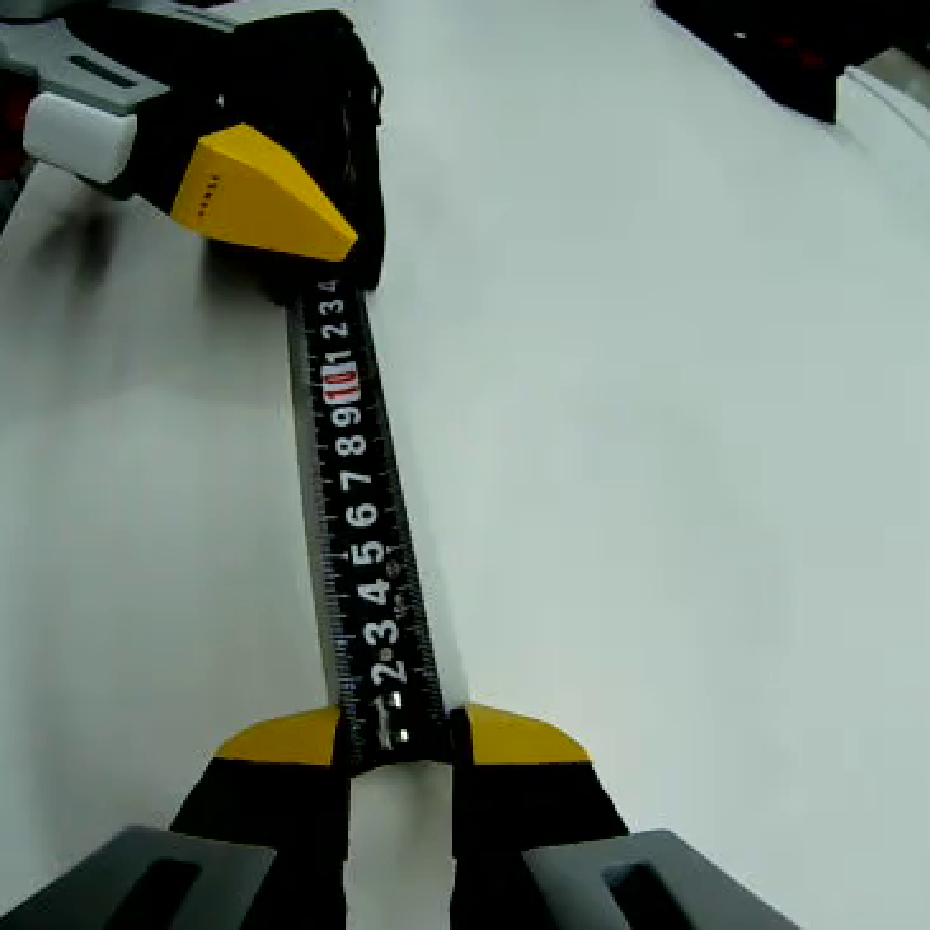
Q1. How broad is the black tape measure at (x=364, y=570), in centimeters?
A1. Roughly 2.3 cm.

